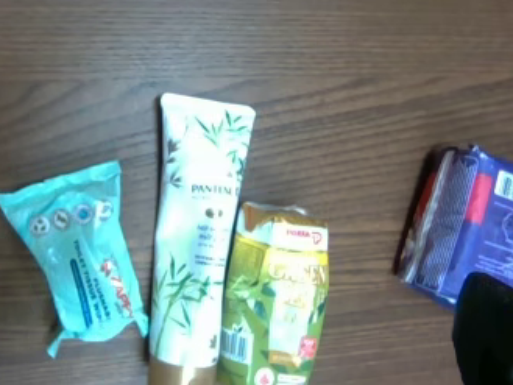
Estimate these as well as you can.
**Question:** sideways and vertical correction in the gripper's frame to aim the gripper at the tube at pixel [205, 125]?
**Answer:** right: 0.7 inches; down: 3.7 inches

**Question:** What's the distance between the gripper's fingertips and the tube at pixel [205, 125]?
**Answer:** 11.1 inches

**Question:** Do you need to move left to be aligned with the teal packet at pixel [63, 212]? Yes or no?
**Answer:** yes

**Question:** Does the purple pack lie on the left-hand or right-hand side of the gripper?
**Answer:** right

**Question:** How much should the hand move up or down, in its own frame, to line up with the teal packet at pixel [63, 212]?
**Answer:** down: 5.3 inches

